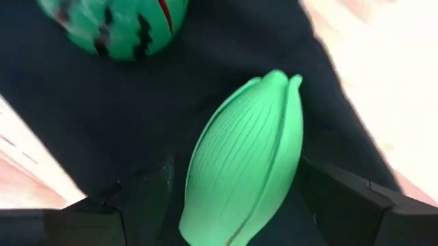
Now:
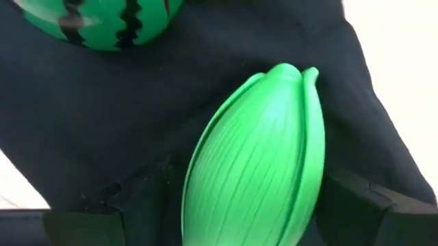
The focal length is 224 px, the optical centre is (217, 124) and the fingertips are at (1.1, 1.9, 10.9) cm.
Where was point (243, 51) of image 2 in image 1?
[232, 60]
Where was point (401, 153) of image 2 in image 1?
[370, 143]
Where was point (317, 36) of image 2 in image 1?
[291, 47]
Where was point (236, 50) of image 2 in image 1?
[226, 59]
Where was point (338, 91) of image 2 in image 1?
[314, 93]
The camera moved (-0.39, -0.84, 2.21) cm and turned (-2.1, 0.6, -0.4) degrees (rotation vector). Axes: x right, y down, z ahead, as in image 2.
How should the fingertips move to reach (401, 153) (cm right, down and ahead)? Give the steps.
Same point in image 1: (370, 143)
Lens distortion: small
With the camera's turn undone = (370, 143) rotated by (2.1, -0.6, 0.4) degrees = (366, 136)
Disparity in x = 366 - 401 = -35 px
Pixels from centre = 366 - 217 = 149 px
Depth = (focal length * move right - pixels from centre * move ahead) / disparity = (224 * (-0.39) - 149 * 2.21) / (-35) = (-87.36 - 329.29) / (-35) = -416.65 / (-35) = 11.9 cm
Right of the camera = (x - centre x) * depth / focal length = (401 - 217) * 11.9 / 224 = 9.8 cm
Down from the camera = (y - centre y) * depth / focal length = (153 - 124) * 11.9 / 224 = 1.5 cm
From the fingertips = (right, down, depth) - fingertips = (9.8, 1.5, 11.9) - (1.1, 1.9, 10.9) = (8.7, -0.4, 1.0) cm
Is that point where the fingertips would close? no
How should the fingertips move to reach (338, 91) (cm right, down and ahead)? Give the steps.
Same point in image 1: (314, 93)
Lens distortion: small
With the camera's turn undone = (314, 93) rotated by (2.1, -0.6, 0.4) degrees = (312, 85)
Disparity in x = 312 - 338 = -26 px
Pixels from centre = 312 - 217 = 95 px
Depth = (focal length * move right - pixels from centre * move ahead) / disparity = (224 * (-0.39) - 95 * 2.21) / (-26) = (-87.36 - 209.95) / (-26) = -297.31 / (-26) = 11.4 cm
Right of the camera = (x - centre x) * depth / focal length = (338 - 217) * 11.4 / 224 = 6.2 cm
Down from the camera = (y - centre y) * depth / focal length = (91 - 124) * 11.4 / 224 = -1.7 cm
From the fingertips = (right, down, depth) - fingertips = (6.2, -1.7, 11.4) - (1.1, 1.9, 10.9) = (5.1, -3.6, 0.5) cm
Is that point where the fingertips would close? no
